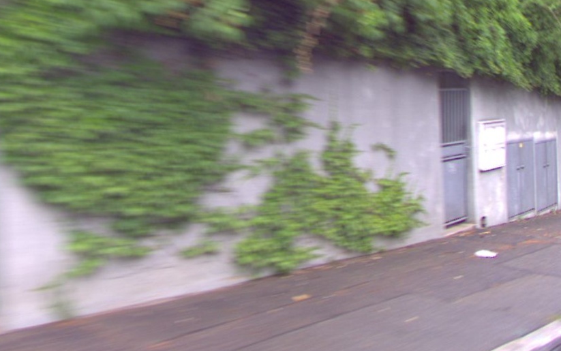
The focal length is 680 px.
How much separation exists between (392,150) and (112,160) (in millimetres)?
4335

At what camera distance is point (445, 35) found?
29.9ft

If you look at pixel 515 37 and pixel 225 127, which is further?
pixel 515 37

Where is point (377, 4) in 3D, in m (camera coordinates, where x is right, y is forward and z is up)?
(0.86, 6.35, 1.50)

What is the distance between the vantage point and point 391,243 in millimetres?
8582

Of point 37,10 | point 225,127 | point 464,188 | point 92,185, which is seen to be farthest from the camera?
point 464,188

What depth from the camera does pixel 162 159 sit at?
545 centimetres

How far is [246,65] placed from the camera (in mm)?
6429

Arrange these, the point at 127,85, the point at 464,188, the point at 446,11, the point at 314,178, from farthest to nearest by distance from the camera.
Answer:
the point at 464,188, the point at 446,11, the point at 314,178, the point at 127,85

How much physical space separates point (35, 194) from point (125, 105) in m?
0.99

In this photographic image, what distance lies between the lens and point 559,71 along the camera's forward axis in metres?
12.8

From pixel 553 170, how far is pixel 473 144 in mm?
3525

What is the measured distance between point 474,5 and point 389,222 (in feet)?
11.0

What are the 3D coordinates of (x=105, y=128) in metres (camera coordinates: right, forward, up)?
(-1.33, 5.02, 0.34)

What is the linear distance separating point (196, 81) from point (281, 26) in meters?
1.16

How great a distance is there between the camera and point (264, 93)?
21.6 ft

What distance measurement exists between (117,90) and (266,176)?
1984 millimetres

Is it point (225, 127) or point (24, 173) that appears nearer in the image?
point (24, 173)

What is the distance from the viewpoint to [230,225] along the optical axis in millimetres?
6197

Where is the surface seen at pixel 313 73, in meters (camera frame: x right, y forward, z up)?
(0.34, 7.26, 1.03)

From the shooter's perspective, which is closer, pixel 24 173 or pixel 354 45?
pixel 24 173

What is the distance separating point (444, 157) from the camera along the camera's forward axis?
9.88 meters

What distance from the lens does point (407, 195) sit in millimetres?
8784
